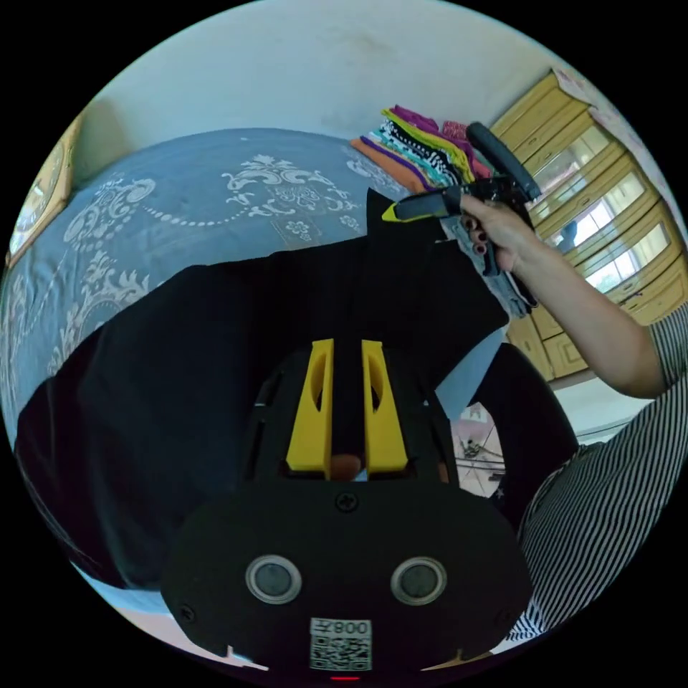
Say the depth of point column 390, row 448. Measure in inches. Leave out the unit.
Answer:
2.6
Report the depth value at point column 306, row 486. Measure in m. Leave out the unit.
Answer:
0.051
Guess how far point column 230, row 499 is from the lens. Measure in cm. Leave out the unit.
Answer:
4.5
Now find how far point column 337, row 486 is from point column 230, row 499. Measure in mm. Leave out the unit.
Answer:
33
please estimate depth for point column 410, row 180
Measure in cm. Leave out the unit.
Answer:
56.2
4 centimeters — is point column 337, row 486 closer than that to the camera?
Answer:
No
